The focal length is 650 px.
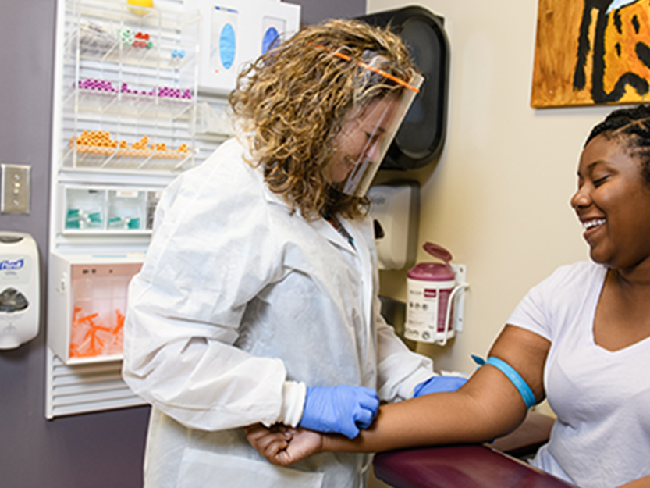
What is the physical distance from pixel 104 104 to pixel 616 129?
59.7 inches

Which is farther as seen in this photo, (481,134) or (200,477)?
(481,134)

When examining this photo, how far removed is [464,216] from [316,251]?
40.7 inches

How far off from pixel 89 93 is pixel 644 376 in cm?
171

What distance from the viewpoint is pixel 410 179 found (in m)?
2.35

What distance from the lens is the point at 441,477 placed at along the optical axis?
1.05 metres

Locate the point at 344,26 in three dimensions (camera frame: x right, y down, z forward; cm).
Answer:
(4, -40, 121)

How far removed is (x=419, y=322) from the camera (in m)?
2.06

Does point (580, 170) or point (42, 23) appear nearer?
point (580, 170)

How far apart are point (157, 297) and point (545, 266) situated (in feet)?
3.69

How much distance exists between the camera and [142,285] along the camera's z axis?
1130 millimetres

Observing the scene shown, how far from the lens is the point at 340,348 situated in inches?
48.2

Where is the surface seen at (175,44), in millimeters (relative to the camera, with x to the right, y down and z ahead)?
(-480, -643, 2135)

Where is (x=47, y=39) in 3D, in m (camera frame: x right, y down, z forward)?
(-0.86, -0.63, 2.06)

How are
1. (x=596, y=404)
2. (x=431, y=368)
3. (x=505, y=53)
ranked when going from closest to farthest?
(x=596, y=404)
(x=431, y=368)
(x=505, y=53)

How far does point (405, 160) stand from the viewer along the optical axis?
213cm

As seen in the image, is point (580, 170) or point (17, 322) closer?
point (580, 170)

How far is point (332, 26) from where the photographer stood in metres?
1.22

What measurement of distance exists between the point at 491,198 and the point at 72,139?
50.3 inches

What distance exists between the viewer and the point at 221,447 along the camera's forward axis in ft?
4.06

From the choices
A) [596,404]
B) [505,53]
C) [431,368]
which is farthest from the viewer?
[505,53]

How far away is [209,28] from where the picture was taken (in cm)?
219

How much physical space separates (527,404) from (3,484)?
5.59ft
